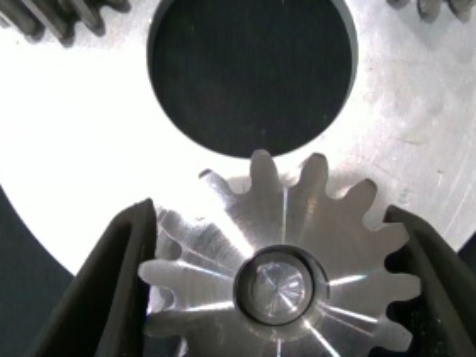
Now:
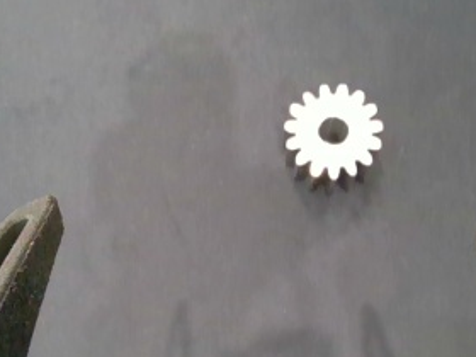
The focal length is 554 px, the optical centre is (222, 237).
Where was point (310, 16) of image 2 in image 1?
out of view
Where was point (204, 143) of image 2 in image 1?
out of view
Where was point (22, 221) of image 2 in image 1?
on the gripper
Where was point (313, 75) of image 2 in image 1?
out of view
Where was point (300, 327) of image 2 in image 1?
out of view
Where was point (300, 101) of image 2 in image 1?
out of view
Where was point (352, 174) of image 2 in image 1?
out of view
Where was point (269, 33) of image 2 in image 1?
out of view
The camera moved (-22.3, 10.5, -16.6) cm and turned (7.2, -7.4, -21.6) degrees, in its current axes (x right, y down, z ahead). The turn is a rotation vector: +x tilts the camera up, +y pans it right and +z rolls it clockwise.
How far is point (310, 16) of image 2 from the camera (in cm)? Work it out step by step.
Same point in image 1: out of view, so can't triangulate
Depth by eye ≈ 33.1 cm
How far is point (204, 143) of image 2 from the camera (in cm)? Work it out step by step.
Same point in image 1: out of view, so can't triangulate
Depth by eye ≈ 32.3 cm
